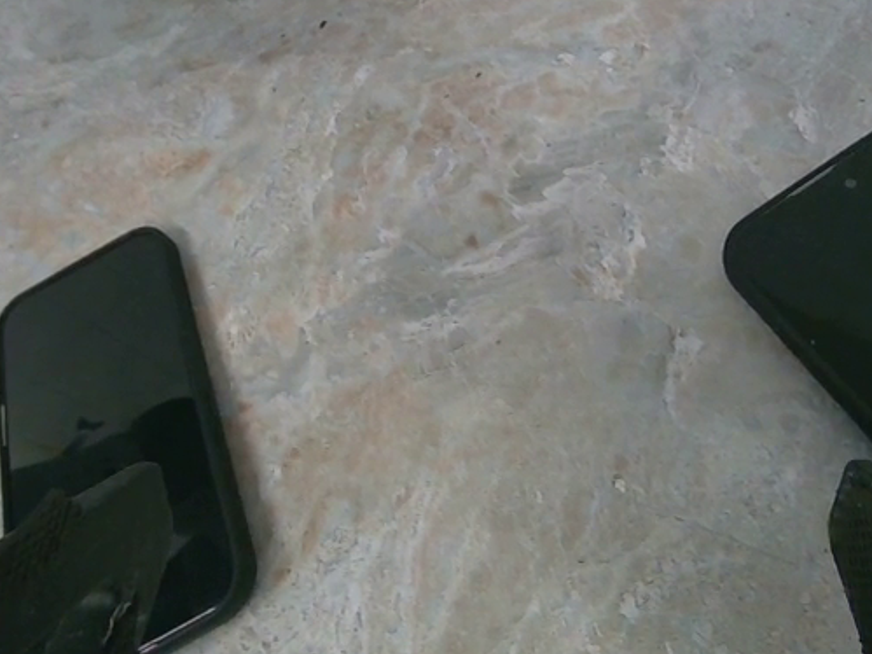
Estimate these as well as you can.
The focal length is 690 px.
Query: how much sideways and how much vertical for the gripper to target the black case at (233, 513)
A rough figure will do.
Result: left 78 millimeters, down 85 millimeters
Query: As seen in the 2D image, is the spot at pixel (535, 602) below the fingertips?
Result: yes
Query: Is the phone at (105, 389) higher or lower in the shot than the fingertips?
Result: higher
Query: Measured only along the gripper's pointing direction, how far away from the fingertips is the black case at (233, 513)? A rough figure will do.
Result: 76 millimeters
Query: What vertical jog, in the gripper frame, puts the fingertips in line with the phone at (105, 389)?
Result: down 72 millimeters
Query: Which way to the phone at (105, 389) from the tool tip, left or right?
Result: left
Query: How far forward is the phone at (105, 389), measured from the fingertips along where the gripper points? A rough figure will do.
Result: 117 millimeters
